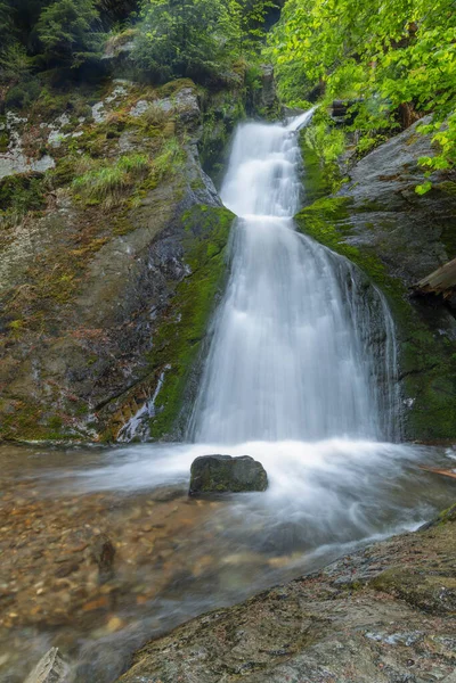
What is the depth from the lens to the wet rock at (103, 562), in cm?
269.1
